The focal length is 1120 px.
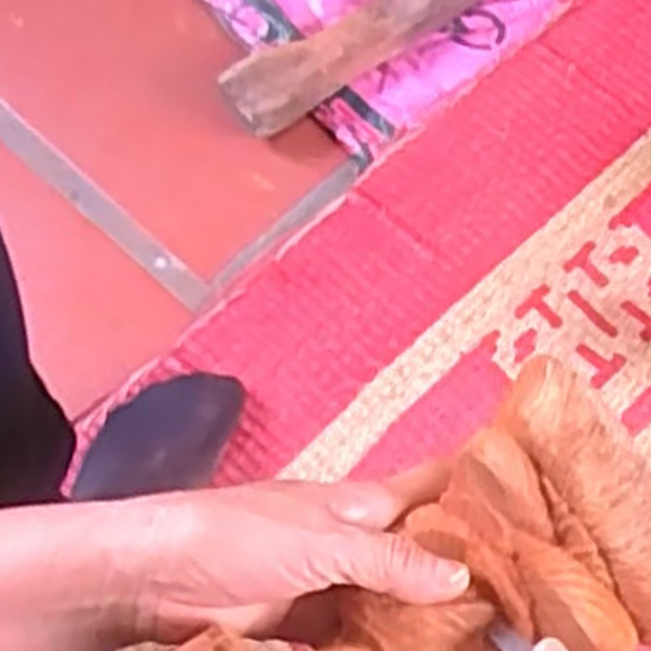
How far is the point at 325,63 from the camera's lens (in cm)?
80.2

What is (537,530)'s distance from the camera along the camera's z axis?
1.333 ft

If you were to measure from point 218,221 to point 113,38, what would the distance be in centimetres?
18.2

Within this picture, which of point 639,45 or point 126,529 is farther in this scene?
point 639,45

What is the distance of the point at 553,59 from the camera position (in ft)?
2.656

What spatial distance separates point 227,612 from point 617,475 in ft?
0.497

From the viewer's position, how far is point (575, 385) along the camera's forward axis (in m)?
0.392

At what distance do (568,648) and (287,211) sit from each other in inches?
18.15

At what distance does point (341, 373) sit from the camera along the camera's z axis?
750 mm

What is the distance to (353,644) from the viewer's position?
41.3 cm

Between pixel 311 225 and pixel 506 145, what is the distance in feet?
0.501

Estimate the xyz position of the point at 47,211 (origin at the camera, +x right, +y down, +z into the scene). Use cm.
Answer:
(-19.4, -8.1, 82.4)

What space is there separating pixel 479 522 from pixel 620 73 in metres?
0.497

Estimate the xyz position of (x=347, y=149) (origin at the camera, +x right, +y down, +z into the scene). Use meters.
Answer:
(0.017, -0.127, 0.809)

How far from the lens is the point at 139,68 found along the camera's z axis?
0.863 m

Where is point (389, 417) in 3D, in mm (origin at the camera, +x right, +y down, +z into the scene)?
(43, 60, 731)

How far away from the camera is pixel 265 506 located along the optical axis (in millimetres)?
409

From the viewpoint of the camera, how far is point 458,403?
2.381ft

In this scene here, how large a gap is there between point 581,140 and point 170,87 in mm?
308

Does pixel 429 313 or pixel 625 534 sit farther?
pixel 429 313

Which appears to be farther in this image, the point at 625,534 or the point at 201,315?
the point at 201,315
